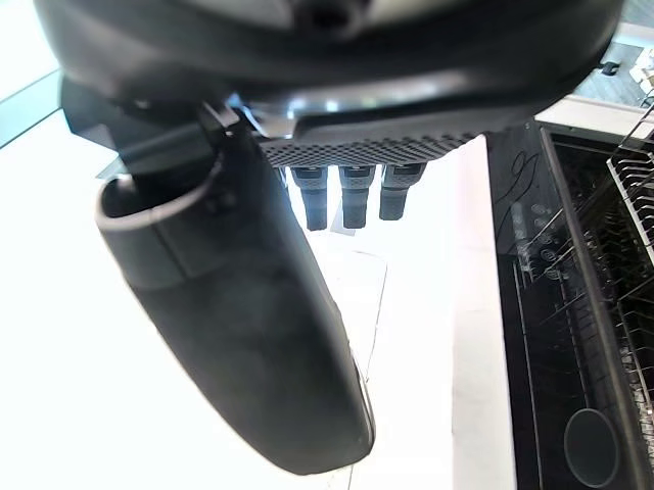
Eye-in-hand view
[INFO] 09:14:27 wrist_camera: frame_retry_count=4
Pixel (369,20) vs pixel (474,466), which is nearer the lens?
pixel (369,20)

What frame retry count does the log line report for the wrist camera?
The reported frame retry count is 4.

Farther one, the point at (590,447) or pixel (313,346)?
the point at (590,447)

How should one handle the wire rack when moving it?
Grip its frame and slide it gently.

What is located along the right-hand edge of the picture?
It is an open dark appliance with wire racks, resembling a dishwasher.

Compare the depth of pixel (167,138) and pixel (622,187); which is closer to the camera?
pixel (167,138)

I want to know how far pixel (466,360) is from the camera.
8.6 inches

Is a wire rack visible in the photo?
Yes, it is.

